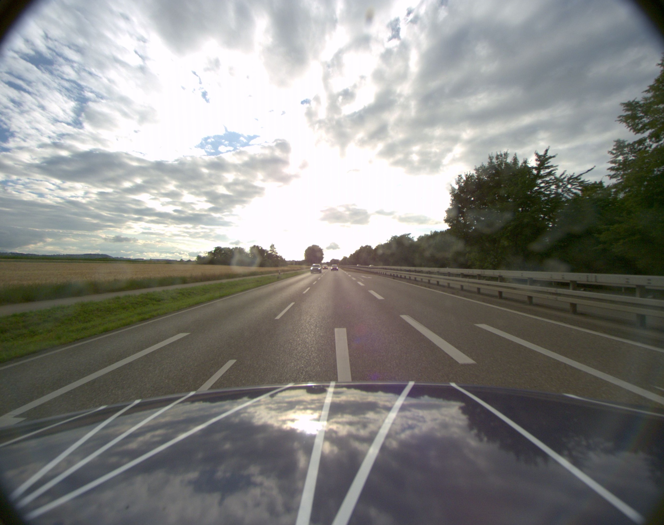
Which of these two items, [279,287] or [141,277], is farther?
[141,277]

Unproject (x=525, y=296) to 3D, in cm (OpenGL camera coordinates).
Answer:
(584, -96, -708)

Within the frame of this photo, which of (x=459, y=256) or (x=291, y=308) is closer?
(x=291, y=308)

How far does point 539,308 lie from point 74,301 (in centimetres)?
2045

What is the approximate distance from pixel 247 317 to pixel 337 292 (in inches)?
262

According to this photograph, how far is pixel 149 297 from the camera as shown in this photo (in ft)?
42.9

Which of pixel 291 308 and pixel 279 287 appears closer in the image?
pixel 291 308

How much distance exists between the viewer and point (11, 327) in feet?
23.7

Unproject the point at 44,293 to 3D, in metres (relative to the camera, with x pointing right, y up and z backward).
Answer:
(-14.23, -1.41, -11.49)

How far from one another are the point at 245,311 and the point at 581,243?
2826 cm

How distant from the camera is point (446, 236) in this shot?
211ft

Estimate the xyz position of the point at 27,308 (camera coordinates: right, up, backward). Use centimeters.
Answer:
(-1322, -185, -1006)

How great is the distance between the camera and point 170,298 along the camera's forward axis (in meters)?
14.1

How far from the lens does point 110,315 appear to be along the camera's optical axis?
9812 mm

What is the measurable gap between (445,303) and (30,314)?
1612 centimetres

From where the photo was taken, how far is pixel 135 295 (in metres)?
14.5

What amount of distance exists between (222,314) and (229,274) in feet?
86.2

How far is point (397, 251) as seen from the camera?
61729 millimetres

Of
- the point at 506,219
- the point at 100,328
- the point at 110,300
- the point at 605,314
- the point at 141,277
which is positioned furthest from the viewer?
the point at 506,219

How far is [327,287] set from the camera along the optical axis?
16.2 meters

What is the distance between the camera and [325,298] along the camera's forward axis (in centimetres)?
1133

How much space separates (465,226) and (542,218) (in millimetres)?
6490

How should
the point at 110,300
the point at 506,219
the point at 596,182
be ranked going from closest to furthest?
the point at 110,300 → the point at 506,219 → the point at 596,182
